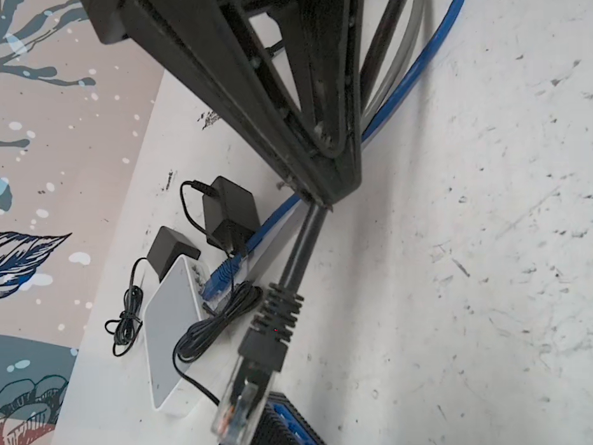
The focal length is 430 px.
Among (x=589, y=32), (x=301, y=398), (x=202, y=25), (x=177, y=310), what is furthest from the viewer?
(x=177, y=310)

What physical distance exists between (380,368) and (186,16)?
0.536ft

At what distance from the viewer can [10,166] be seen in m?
0.57

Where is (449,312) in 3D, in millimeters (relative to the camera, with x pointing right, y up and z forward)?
(66, -37, 190)

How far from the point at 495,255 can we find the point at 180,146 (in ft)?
1.37

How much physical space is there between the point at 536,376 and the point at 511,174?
3.17 inches

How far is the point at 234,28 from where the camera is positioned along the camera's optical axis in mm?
105

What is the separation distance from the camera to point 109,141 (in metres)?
0.67

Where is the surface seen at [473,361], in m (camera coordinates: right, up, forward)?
(0.071, -0.052, 0.174)

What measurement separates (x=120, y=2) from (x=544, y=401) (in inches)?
7.14

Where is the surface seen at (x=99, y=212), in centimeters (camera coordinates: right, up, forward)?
(-29.5, 1.3, 63.1)

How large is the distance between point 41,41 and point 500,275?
70.5 cm

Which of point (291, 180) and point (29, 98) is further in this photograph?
point (29, 98)

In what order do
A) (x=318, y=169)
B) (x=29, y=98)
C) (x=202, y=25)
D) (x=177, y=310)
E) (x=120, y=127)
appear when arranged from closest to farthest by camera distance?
(x=202, y=25) → (x=318, y=169) → (x=177, y=310) → (x=29, y=98) → (x=120, y=127)

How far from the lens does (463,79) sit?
0.23m

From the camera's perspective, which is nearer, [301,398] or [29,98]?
[301,398]

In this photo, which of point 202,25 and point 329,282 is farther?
point 329,282

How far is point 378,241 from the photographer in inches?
9.23

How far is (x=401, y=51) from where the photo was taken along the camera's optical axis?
0.28m

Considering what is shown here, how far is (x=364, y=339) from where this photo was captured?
0.22m

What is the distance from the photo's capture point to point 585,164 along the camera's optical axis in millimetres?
172

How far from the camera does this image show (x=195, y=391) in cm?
29.6

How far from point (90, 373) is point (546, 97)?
0.48 metres
